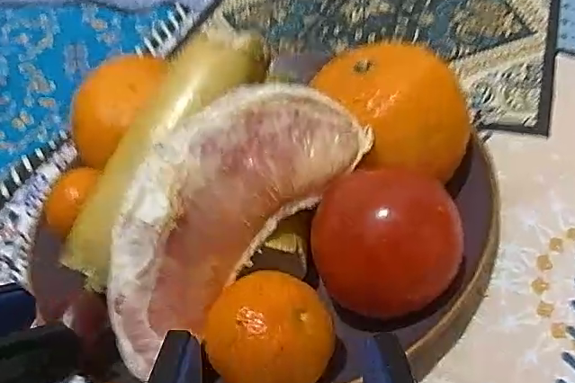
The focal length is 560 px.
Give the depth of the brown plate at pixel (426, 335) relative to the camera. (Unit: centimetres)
Approximately 16.0 cm

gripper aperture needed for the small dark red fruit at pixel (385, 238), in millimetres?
Approximately 46 mm

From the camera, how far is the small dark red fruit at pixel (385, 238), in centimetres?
Approximately 15.9 cm

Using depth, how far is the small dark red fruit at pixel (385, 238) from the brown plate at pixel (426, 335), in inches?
Approximately 1.3 in

